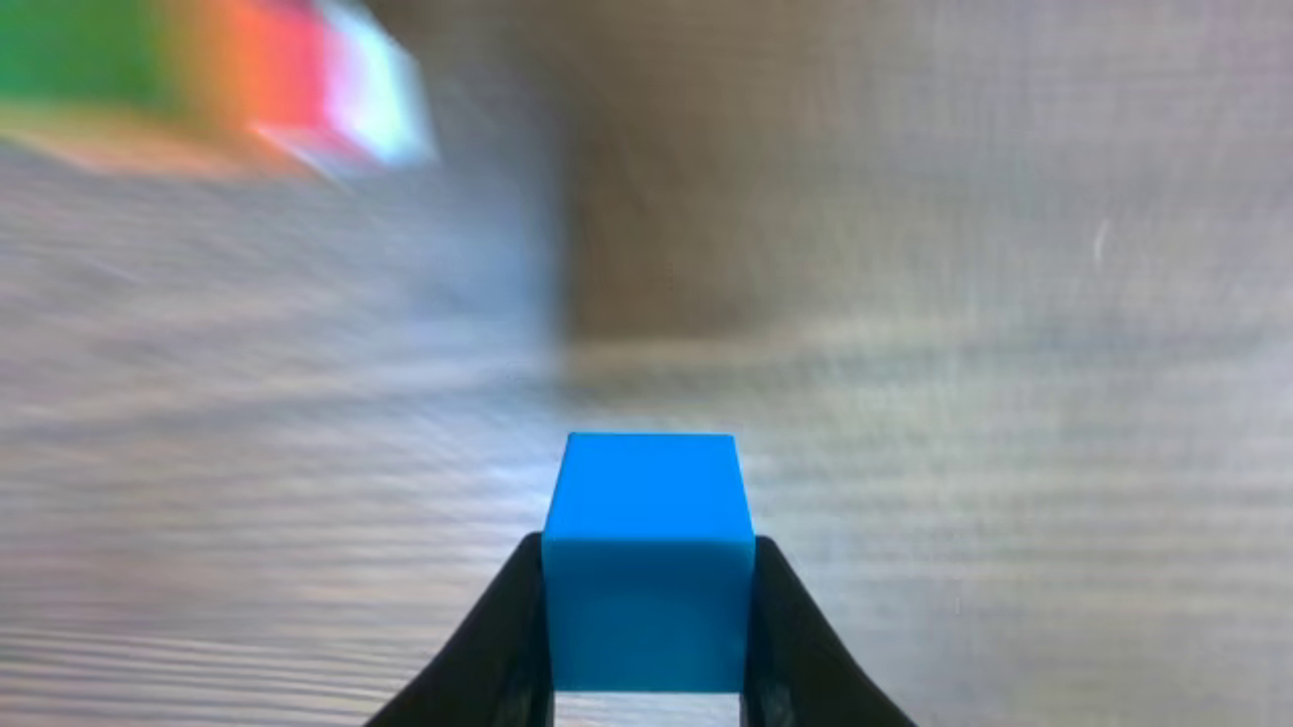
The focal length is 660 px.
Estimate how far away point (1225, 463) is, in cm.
18.3
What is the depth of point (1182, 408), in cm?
17.9
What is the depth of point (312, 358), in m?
0.189
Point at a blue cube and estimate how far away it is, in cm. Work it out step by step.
Pixel: (649, 534)
Edge pixels: (544, 563), (752, 563)
Apparent span = 752 − 544 = 208 px
Physical span ≈ 2.5 cm
Depth = focal length × physical span / apparent span = 660 × 2.5 / 208 = 7.9 cm
